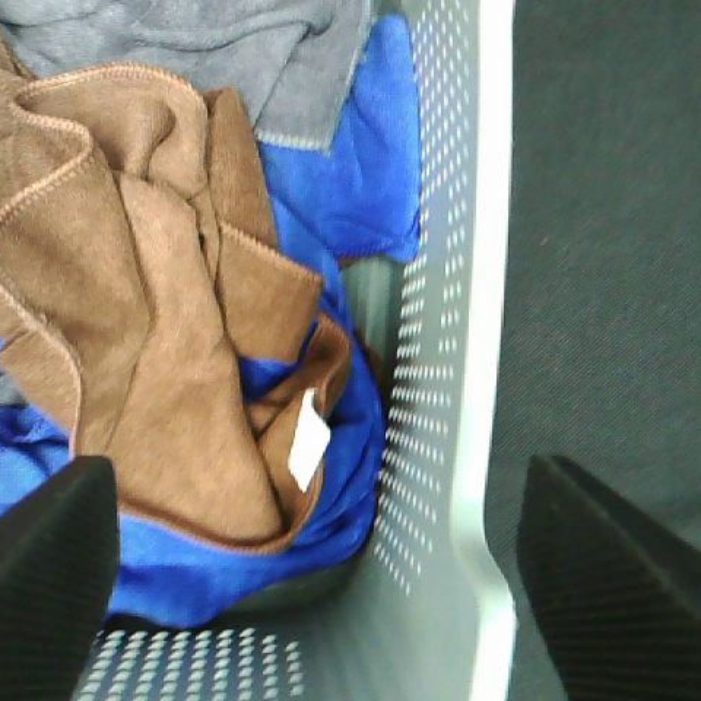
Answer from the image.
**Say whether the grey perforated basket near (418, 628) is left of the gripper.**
no

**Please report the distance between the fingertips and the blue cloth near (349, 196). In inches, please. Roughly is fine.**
The fingertips are 10 in from the blue cloth near (349, 196).

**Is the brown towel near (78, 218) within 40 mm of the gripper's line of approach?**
no

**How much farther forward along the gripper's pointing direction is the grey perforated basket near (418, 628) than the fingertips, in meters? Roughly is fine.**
The grey perforated basket near (418, 628): 0.10 m.

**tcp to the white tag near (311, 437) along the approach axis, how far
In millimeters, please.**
Looks like 149 mm.

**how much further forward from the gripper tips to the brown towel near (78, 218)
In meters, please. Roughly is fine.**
Still 0.15 m.

